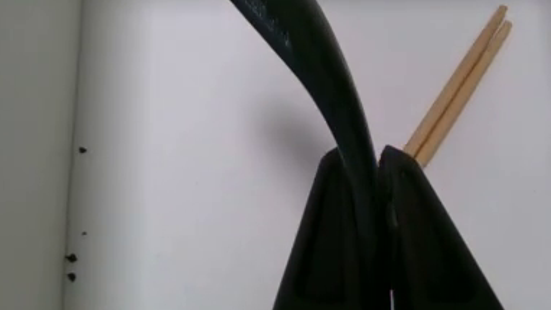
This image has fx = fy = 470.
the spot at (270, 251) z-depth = 18.2 centimeters
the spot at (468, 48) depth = 18.2 centimeters
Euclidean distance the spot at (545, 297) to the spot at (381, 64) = 10.8 centimeters
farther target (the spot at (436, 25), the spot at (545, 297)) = The spot at (436, 25)
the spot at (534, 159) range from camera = 16.8 centimeters
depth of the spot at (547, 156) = 16.7 centimeters
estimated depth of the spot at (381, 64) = 18.7 centimeters
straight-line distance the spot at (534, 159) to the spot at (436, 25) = 6.6 centimeters
